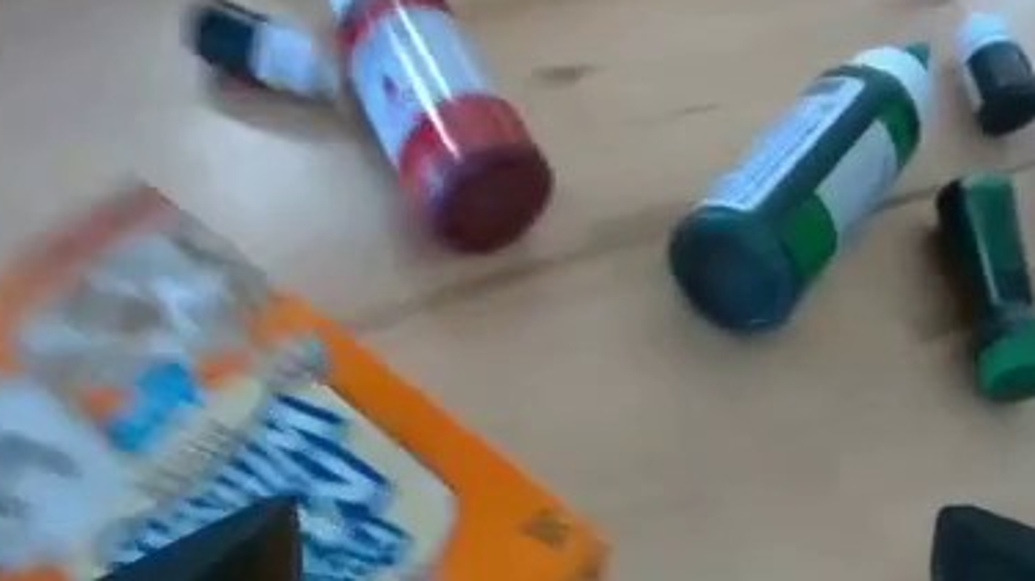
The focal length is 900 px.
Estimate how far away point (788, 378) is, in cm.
22.1
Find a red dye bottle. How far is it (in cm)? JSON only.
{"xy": [455, 139], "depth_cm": 21.2}
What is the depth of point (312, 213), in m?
0.238
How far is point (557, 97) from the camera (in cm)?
27.4
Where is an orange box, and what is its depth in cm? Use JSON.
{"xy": [130, 392], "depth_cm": 15.3}
